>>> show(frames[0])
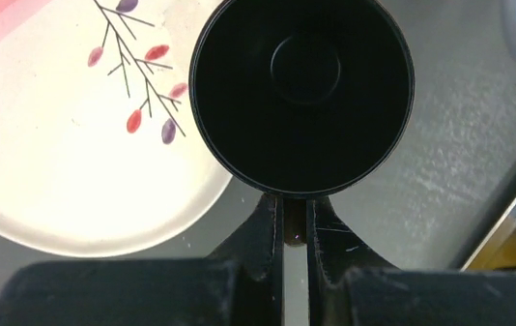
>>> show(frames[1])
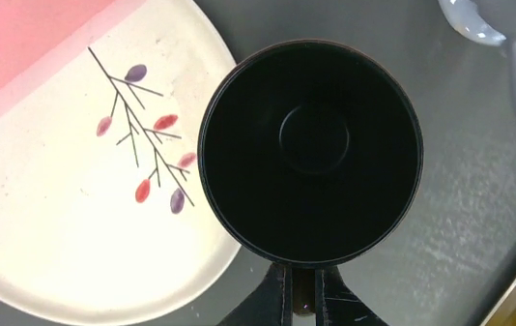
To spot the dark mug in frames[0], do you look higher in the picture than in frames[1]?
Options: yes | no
yes
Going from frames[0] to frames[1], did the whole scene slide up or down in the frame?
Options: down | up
down
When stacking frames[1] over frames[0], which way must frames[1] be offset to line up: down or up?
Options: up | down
up
